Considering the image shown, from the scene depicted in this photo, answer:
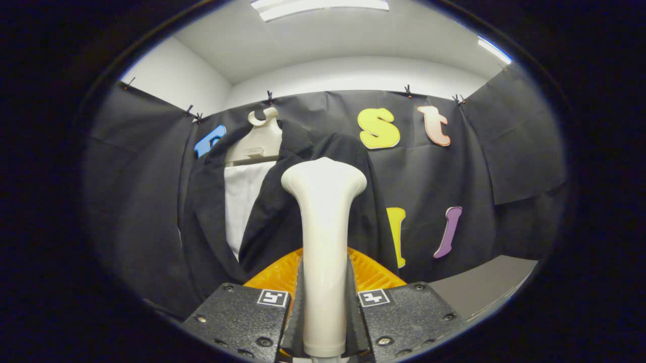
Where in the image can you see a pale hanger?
[258, 141]

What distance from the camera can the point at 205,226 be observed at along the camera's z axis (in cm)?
19.5

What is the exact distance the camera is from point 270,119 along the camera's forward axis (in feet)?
0.98

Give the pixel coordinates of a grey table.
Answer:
[480, 287]

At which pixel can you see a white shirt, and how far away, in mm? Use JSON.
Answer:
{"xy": [243, 201], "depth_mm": 232}

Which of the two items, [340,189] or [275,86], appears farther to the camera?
[275,86]

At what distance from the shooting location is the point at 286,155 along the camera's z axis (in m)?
0.23

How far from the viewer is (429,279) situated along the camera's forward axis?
560mm

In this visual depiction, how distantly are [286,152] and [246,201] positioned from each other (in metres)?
0.11

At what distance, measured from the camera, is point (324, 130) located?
2.246 feet

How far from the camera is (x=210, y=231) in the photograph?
194 millimetres

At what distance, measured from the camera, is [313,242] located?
0.12m

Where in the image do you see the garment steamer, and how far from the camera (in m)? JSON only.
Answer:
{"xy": [323, 237], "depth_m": 0.117}

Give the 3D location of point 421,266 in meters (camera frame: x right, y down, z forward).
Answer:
(0.437, 0.443, 0.566)

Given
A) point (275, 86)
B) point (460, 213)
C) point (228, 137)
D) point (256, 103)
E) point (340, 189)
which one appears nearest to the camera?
point (340, 189)

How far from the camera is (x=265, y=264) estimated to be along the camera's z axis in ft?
0.61

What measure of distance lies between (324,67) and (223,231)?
1747mm

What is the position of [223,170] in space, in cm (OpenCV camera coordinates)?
(-19.0, -2.9, 25.3)

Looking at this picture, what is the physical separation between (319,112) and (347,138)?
53.6 cm

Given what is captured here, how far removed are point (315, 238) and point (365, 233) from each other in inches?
5.22

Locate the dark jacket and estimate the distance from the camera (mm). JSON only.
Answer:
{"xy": [283, 201], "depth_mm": 203}

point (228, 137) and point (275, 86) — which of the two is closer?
point (228, 137)
